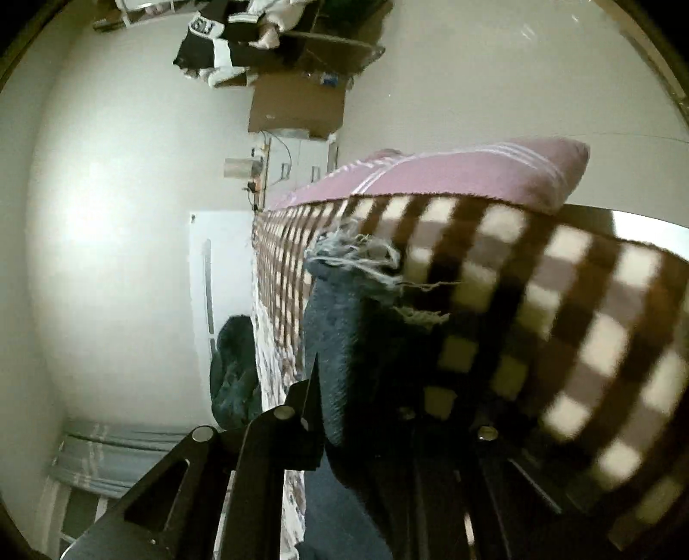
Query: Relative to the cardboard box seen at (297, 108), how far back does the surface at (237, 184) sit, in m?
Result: 0.33m
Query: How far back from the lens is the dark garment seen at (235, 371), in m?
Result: 1.40m
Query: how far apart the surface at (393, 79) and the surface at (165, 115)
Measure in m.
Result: 1.63m
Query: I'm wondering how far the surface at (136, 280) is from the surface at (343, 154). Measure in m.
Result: 1.67m
